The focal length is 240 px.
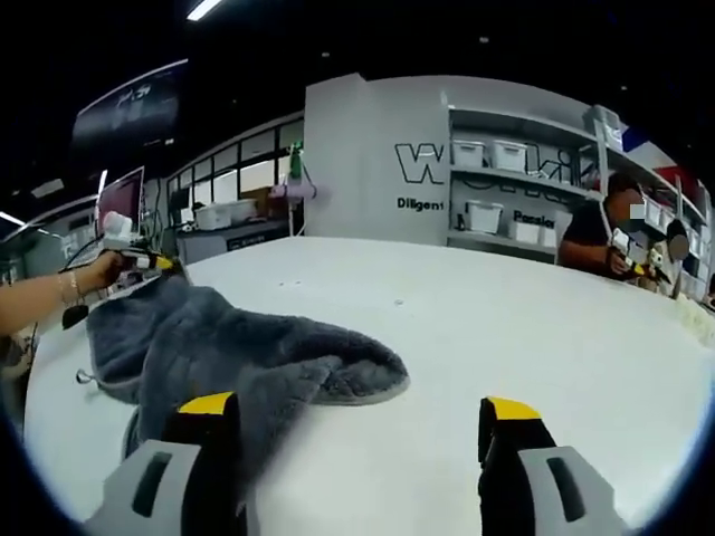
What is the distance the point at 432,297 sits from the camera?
39.2 cm

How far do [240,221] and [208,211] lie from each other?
16.62 inches

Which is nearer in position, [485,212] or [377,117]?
[485,212]

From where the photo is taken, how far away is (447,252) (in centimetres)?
75.1

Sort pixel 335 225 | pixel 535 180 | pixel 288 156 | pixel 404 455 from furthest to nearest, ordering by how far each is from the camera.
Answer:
1. pixel 288 156
2. pixel 335 225
3. pixel 535 180
4. pixel 404 455

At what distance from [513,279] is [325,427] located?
544mm

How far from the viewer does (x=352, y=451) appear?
135 mm

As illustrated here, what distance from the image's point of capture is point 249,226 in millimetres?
2144

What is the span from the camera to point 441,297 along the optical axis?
1.288ft

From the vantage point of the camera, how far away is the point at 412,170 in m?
2.30

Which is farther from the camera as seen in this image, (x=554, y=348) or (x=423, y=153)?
(x=423, y=153)

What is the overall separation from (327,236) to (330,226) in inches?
5.24

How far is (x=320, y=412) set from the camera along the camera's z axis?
16.9 cm

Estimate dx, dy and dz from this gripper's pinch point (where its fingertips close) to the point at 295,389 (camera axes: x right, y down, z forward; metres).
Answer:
(-0.058, 0.019, 0.030)

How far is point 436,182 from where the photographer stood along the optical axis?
88.58 inches

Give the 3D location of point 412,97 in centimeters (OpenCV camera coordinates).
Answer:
(59.9, -214.4, 196.8)

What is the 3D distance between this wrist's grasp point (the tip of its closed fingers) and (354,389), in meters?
0.06

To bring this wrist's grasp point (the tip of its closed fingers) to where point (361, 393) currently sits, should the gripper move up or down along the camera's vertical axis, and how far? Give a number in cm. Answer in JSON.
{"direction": "down", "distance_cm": 3.0}

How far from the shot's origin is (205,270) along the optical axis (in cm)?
57.5

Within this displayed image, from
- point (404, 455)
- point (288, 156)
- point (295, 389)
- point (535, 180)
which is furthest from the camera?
point (288, 156)

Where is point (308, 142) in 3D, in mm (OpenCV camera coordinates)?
(-625, -1796, 2466)

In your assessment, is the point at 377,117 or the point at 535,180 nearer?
the point at 535,180

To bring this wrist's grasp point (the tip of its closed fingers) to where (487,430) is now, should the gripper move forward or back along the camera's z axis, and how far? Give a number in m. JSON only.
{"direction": "back", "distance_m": 0.054}

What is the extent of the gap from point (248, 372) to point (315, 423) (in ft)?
0.25

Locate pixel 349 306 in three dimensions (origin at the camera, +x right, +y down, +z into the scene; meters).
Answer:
(-0.016, 0.029, 0.362)

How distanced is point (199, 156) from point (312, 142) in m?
3.56

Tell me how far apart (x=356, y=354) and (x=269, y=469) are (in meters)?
0.13
